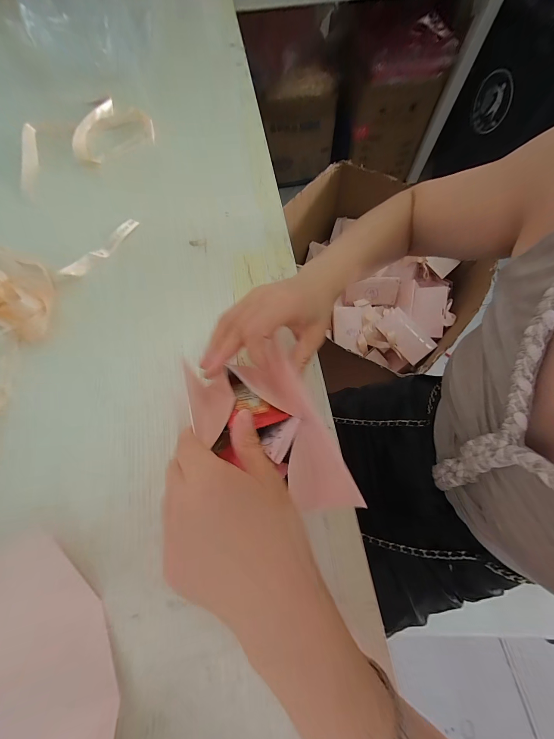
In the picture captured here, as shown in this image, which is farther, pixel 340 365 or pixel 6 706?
pixel 340 365

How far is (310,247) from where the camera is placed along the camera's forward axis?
1.066m

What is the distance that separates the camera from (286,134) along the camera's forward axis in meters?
1.222

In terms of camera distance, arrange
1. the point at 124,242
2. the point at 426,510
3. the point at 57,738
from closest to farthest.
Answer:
1. the point at 57,738
2. the point at 426,510
3. the point at 124,242

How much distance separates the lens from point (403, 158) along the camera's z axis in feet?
4.326

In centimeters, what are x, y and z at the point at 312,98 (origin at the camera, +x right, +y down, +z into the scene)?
(14.0, -107.9, 113.7)

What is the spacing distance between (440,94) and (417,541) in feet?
5.107

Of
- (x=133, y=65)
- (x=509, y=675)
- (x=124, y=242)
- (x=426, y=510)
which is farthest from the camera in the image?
(x=509, y=675)

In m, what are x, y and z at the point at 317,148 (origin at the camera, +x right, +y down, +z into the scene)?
(0.189, -1.024, 1.326)

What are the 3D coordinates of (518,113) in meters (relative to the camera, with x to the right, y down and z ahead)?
(0.815, -0.861, 0.961)

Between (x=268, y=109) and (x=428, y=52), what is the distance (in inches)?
22.73

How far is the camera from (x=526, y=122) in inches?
37.33

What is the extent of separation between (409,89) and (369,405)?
4.472 ft

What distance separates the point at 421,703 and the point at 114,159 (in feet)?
4.763

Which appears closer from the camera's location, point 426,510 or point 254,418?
point 254,418

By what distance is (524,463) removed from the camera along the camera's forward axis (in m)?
0.202

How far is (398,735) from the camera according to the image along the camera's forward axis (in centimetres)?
13.8

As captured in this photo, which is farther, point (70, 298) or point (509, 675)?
point (509, 675)

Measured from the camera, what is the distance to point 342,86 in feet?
3.736

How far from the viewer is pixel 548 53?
2.806 ft

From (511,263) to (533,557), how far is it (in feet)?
0.726

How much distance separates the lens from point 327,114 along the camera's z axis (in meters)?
1.219

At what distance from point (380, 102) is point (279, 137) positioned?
0.419 metres
